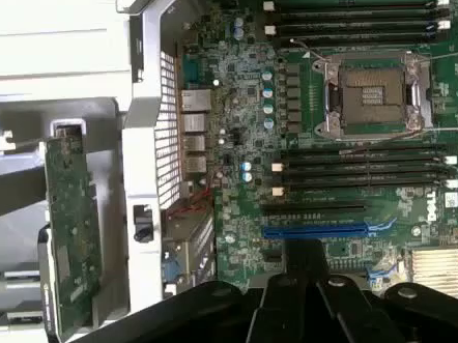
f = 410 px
For this image, determine the depth of the motherboard at [363, 123]. Measure in millimeters. Number only.

357

Hey, how wide's the CPU socket at [374, 95]? Measure in millimeters. Number only.

89

What distance separates the CPU socket at [374, 95] from the camera? Measure in millimeters. Number only.

356

